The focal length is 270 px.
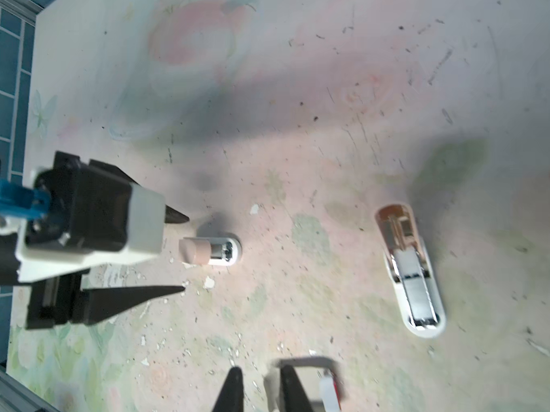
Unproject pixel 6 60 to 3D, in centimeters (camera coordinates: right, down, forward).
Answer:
(-57.8, -29.2, 57.0)

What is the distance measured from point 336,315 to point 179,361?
0.196 metres

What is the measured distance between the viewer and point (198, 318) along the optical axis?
29.6cm

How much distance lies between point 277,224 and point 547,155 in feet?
0.639

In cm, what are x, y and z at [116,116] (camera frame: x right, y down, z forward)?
(-24.2, -12.5, 40.9)

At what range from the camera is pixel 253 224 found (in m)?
0.280

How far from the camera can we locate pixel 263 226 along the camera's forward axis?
274mm

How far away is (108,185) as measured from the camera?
102mm

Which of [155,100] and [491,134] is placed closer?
[491,134]

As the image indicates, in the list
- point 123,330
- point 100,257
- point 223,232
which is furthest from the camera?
point 123,330

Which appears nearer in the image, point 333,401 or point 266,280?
point 333,401

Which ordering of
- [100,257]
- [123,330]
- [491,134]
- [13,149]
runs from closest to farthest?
[100,257]
[491,134]
[123,330]
[13,149]

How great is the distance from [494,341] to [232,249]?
0.705ft

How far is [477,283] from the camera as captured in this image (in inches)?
7.71

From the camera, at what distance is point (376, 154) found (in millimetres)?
236

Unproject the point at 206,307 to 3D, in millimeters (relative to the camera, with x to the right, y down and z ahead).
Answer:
(-77, 106, 293)

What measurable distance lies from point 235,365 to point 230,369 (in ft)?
0.688

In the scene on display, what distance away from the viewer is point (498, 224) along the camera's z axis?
0.196 metres

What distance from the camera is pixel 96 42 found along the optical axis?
456 millimetres

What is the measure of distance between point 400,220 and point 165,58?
35.4cm

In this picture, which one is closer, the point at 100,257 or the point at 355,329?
the point at 100,257

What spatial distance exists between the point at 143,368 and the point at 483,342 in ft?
1.162

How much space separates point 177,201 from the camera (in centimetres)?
33.1
